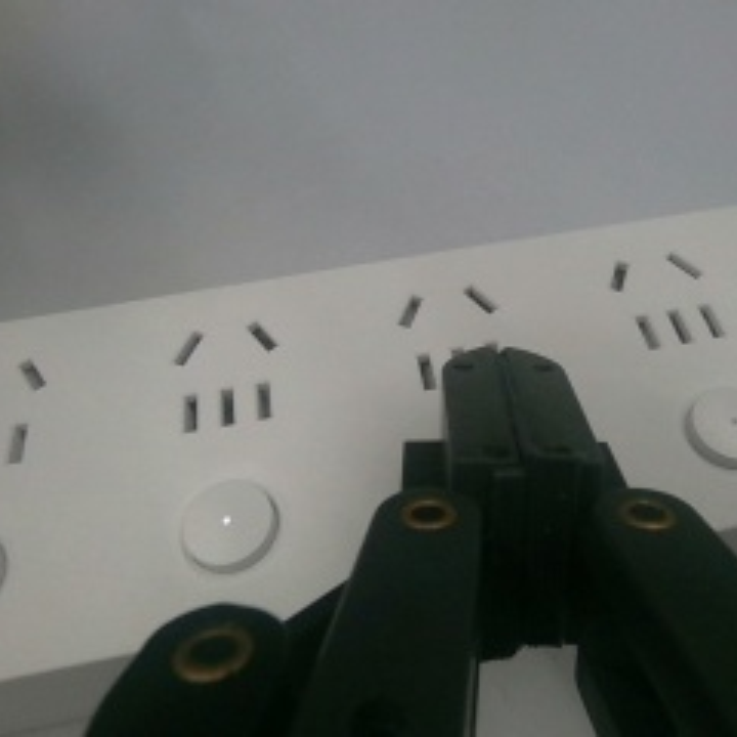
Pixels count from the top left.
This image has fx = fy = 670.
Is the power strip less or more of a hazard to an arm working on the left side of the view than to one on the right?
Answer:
more
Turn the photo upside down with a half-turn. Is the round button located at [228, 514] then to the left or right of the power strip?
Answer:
left
